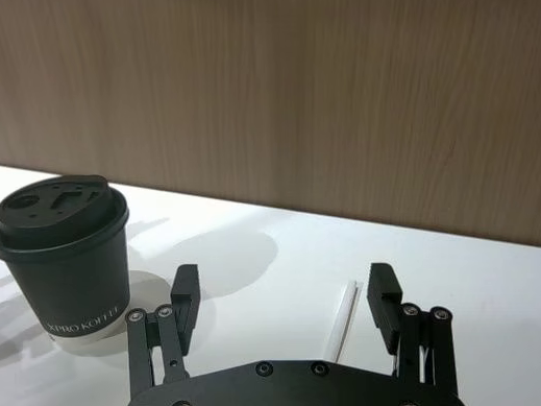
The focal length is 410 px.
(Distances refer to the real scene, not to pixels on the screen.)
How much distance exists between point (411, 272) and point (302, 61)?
0.216 m

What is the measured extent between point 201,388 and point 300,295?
24.2 centimetres

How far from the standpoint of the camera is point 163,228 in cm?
43.6

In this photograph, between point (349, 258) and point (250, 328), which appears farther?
point (349, 258)

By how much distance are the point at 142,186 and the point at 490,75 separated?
15.53 inches

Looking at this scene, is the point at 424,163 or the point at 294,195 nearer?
the point at 424,163

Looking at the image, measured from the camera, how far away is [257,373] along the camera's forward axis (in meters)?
0.115

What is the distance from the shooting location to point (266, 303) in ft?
1.112

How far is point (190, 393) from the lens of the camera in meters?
0.109

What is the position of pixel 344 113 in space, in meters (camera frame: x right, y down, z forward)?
(0.070, -0.085, 0.386)

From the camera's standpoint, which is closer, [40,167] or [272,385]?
[272,385]

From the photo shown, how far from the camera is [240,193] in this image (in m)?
0.471

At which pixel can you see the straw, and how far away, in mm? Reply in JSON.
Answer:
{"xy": [343, 316], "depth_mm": 326}

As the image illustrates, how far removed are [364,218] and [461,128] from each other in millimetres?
130

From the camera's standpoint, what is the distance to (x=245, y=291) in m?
0.350

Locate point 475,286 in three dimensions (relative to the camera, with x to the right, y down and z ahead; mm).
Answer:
(176, 71, 357)

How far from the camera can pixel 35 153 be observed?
54.5cm

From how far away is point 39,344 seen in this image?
300 mm
